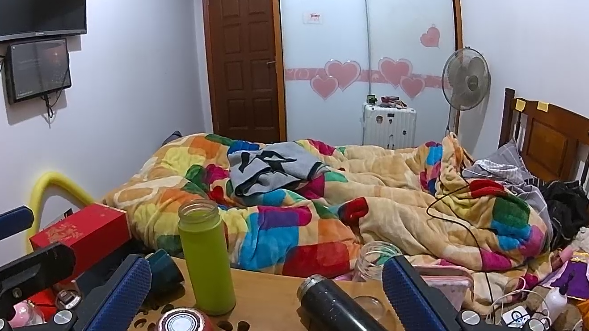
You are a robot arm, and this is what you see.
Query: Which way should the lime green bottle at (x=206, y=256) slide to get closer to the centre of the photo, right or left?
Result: Right
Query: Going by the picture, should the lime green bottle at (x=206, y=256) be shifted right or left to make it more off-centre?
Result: Left
